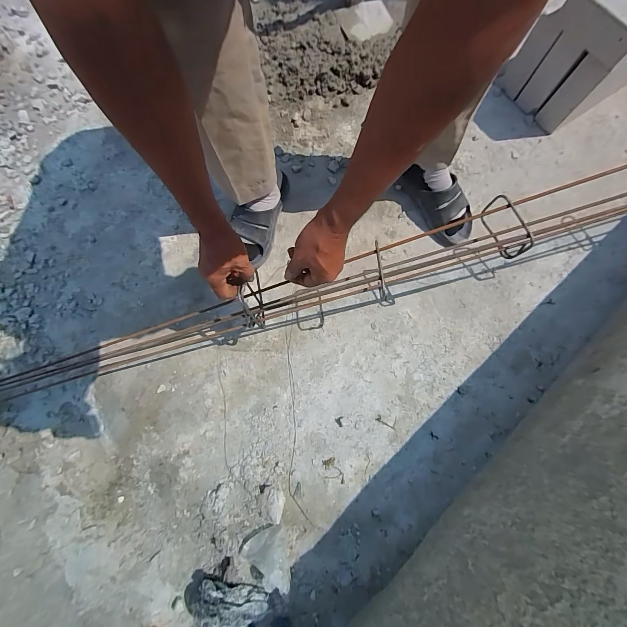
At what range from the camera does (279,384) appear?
0.73m

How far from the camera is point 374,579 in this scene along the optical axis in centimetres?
61.6

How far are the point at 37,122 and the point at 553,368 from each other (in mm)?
1527

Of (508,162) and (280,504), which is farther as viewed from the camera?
(508,162)

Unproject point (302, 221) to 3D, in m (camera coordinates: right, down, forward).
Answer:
(-0.030, -0.250, 0.836)

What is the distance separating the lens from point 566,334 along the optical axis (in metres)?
0.78

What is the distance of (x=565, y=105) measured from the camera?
2.782 ft

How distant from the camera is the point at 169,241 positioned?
81.2 centimetres

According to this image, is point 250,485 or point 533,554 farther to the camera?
point 250,485

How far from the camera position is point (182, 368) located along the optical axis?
0.73 metres

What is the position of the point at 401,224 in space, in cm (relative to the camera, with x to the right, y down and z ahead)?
(24.3, -24.5, 85.2)

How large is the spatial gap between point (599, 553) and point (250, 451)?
0.58 metres

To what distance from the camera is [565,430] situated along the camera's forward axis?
58.3cm

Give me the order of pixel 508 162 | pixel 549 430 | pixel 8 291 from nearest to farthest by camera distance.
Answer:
pixel 549 430 → pixel 8 291 → pixel 508 162

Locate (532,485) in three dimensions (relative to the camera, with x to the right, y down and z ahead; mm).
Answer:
(388, 305, 548)

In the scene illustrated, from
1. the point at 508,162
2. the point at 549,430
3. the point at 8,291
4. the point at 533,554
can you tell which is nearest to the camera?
the point at 533,554

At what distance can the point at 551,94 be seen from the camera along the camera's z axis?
2.829 ft

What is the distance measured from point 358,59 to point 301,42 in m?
0.20

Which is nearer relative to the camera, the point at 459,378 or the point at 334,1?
the point at 459,378

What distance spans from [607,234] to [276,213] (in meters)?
0.92

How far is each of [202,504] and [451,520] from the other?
51.9 centimetres

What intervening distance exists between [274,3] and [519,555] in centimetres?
153.8

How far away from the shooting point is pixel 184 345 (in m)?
0.76
